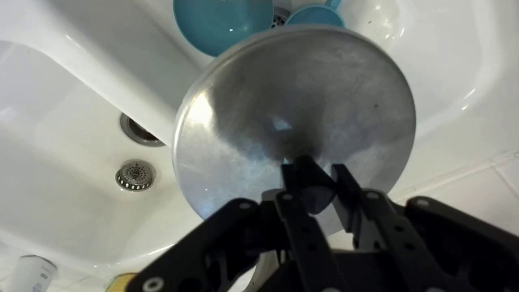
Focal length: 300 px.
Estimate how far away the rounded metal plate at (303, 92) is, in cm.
16.9
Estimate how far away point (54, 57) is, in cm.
33.3
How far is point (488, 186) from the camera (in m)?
0.434
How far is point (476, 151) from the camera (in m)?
0.427
